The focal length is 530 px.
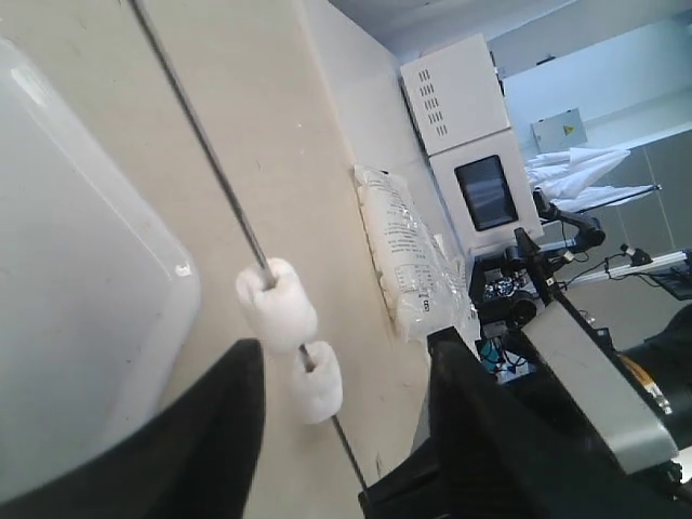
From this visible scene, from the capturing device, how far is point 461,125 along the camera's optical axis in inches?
58.74

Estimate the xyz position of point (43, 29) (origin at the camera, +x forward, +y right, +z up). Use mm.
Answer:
(310, -173, 118)

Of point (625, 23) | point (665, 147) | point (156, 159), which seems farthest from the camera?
point (665, 147)

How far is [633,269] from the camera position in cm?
165.0

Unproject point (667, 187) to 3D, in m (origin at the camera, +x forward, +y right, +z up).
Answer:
(4.688, 2.816, 0.414)

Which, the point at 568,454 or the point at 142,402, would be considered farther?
the point at 142,402

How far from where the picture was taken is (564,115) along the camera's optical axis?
484.9 cm

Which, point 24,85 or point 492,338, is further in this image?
point 492,338

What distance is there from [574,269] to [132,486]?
176.1cm

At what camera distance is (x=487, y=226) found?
4.965 ft

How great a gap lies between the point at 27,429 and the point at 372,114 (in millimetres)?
921

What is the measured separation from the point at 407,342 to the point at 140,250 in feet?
1.730

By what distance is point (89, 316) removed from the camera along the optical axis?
0.268m

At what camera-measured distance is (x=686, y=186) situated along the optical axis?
4.646 meters

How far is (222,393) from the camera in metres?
0.090

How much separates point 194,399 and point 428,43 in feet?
6.823

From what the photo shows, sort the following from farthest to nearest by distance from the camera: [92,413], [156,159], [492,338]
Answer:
[492,338] > [156,159] > [92,413]

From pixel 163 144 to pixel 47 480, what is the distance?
0.230 m

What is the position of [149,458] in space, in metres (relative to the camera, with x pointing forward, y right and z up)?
(0.071, -0.026, -0.030)

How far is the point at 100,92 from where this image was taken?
1.106 feet

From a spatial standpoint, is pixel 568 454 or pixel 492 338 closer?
pixel 568 454

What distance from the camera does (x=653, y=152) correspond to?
468.8 centimetres

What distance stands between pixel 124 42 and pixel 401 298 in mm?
467
